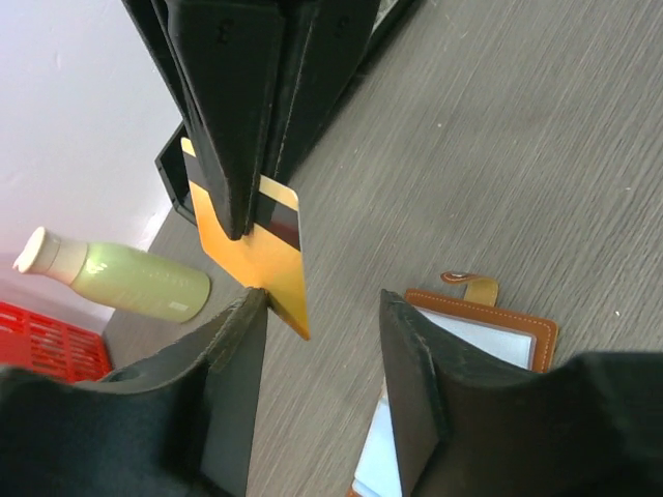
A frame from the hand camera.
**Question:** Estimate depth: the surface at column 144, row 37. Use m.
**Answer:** 0.121 meters

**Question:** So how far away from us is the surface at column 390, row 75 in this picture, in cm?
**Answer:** 41.7 centimeters

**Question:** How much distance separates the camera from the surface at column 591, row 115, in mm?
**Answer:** 269 millimeters

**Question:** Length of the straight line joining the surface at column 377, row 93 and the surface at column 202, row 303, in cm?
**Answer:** 30.9 centimeters

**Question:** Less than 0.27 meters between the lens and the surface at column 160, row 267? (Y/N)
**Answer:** N

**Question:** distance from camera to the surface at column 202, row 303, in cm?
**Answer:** 48.2 centimeters

